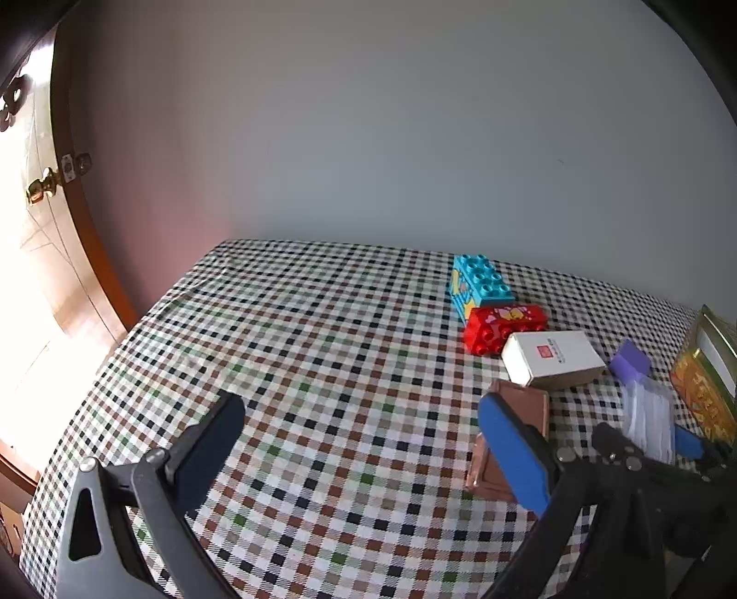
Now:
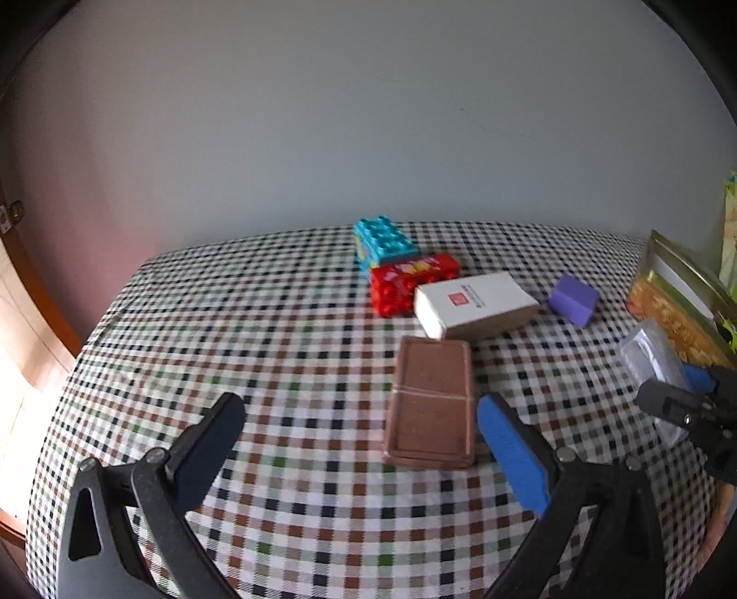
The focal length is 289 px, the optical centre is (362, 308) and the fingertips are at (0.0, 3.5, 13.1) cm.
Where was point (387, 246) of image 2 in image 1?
[489, 289]
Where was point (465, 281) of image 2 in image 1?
[551, 335]
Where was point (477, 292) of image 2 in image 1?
[560, 348]
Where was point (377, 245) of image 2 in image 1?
[480, 285]
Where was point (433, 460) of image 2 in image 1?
[511, 493]
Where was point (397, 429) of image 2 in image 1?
[486, 463]
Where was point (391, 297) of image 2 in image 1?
[487, 338]
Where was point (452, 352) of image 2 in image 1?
[534, 400]
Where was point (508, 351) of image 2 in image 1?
[574, 404]
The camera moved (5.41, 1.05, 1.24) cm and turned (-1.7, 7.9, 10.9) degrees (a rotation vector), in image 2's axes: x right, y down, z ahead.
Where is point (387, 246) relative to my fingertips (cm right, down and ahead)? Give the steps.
Match in image 1: (489, 289)
Lens distortion: too large to triangulate
Depth by eye ≈ 23.8 cm
Right of the camera = (x - centre x) × depth / focal length = (387 - 362) × 23.8 / 289 = 2.1 cm
Down from the camera = (y - centre y) × depth / focal length = (246 - 308) × 23.8 / 289 = -5.1 cm
Offset = (right, down, depth) - fingertips = (2.1, -5.1, 23.8) - (0.0, 3.5, 13.1) = (2.1, -8.6, 10.7) cm
Between the fingers? no
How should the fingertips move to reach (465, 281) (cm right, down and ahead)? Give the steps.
Match in image 1: (551, 335)
Lens distortion: too large to triangulate
Depth by eye ≈ 22.0 cm
Right of the camera ≈ 8.3 cm
Down from the camera ≈ -2.1 cm
Offset = (right, down, depth) - fingertips = (8.3, -2.1, 22.0) - (0.0, 3.5, 13.1) = (8.3, -5.6, 8.9) cm
Between the fingers? no
